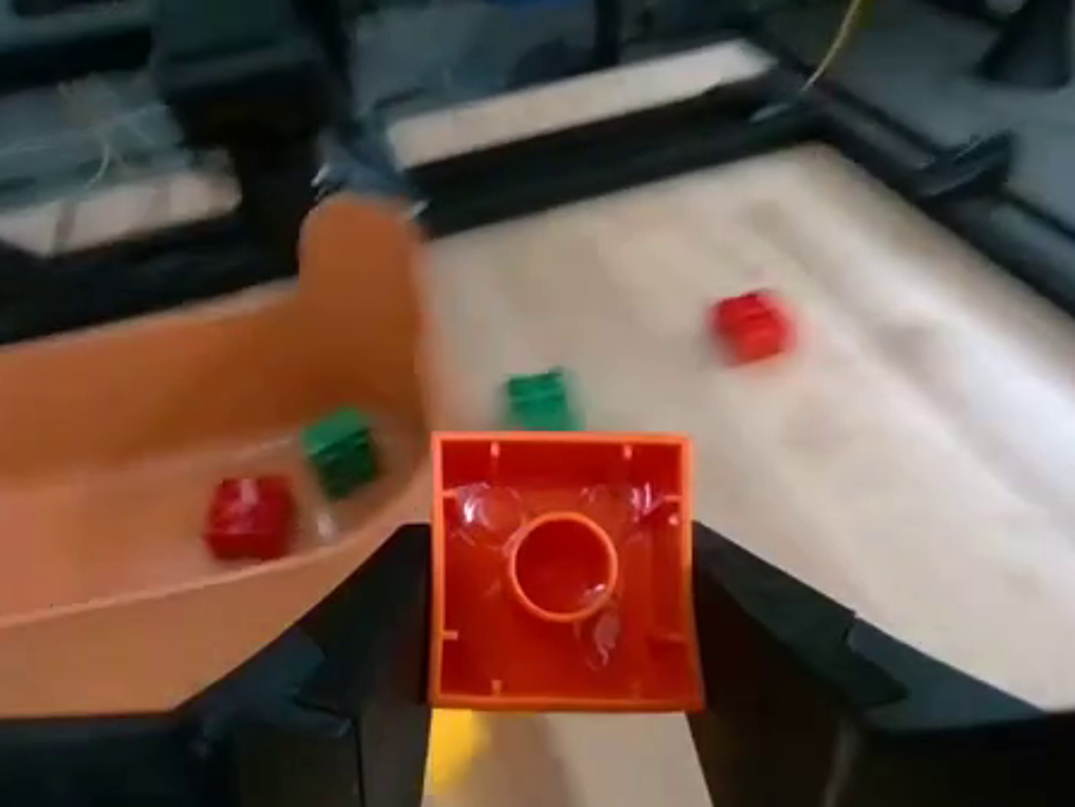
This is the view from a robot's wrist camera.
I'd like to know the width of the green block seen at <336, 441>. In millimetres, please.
Roughly 28 mm
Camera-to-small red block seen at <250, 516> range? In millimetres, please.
Roughly 334 mm
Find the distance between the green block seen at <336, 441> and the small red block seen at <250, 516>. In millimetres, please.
Roughly 49 mm
